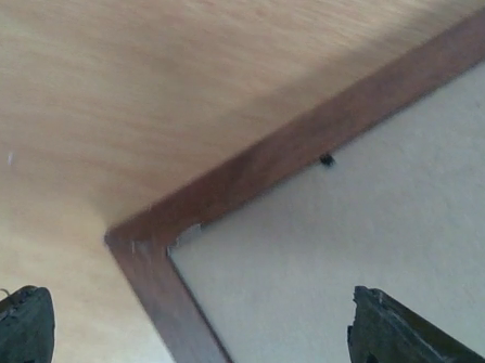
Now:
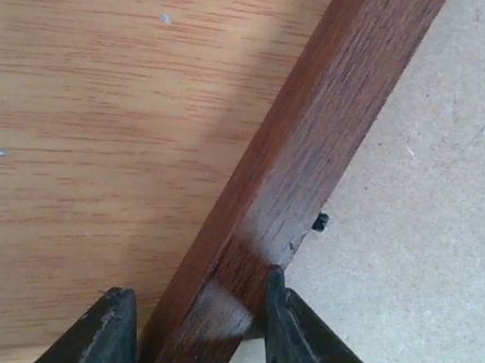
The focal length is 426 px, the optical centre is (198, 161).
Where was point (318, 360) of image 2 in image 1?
on the gripper
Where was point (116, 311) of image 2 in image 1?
on the gripper
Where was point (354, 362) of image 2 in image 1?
on the gripper
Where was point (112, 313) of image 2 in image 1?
on the gripper
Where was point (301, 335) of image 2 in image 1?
on the gripper
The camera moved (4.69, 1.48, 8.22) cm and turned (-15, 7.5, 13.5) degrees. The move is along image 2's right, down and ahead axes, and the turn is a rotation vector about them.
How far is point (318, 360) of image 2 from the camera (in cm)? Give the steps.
Same point in image 1: it moves with the camera, so can't triangulate
Estimated depth ≈ 6.2 cm
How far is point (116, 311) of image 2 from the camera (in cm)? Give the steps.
Same point in image 1: it moves with the camera, so can't triangulate
Estimated depth ≈ 7.8 cm
